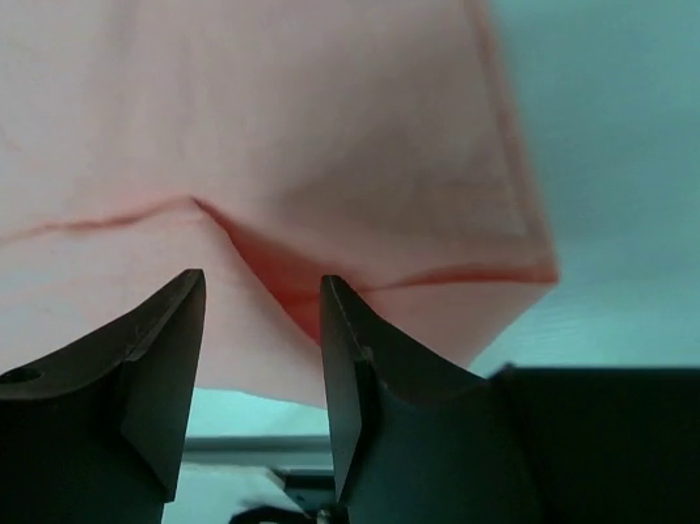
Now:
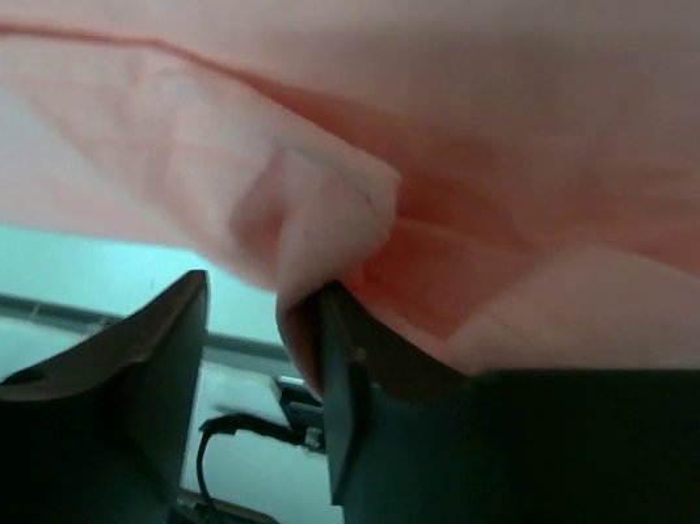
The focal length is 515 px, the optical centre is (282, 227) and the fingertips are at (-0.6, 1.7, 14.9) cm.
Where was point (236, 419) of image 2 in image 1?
[259, 512]
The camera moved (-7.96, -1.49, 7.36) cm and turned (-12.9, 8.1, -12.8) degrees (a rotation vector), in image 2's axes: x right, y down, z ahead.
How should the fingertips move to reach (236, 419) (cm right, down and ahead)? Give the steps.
In image 1: (259, 512)
Lens distortion: small
With the camera's turn undone = (259, 512) rotated by (12.9, -8.1, 12.8) degrees = (144, 362)
Shift in x = 144 - 236 = -92 px
Pixels from centre = 144 - 282 = -138 px
Depth = (focal length * move right - pixels from centre * move ahead) / shift = (515 * (-7.96) - (-138) * 7.36) / (-92) = (-4099.4 - (-1015.68)) / (-92) = -3083.72 / (-92) = 33.5 cm
Right of the camera = (x - centre x) * depth / focal length = (236 - 282) * 33.5 / 515 = -3.0 cm
Down from the camera = (y - centre y) * depth / focal length = (419 - 227) * 33.5 / 515 = 12.5 cm
From the fingertips = (right, down, depth) - fingertips = (-3.0, 12.5, 33.5) - (-0.6, 1.7, 14.9) = (-2.4, 10.8, 18.6) cm
Between the fingers? no
